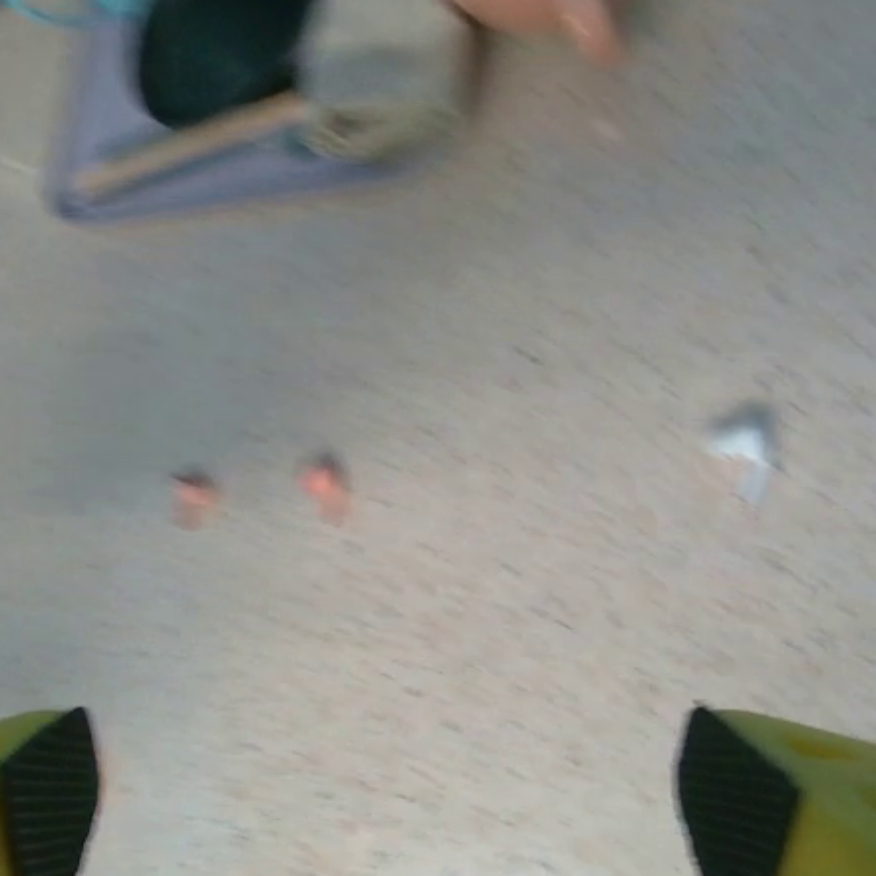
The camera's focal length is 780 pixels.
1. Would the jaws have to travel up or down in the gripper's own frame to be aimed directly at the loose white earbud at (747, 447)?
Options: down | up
down
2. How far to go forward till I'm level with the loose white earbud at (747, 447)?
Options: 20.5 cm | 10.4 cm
20.5 cm
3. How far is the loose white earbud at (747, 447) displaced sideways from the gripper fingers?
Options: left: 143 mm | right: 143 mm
right: 143 mm
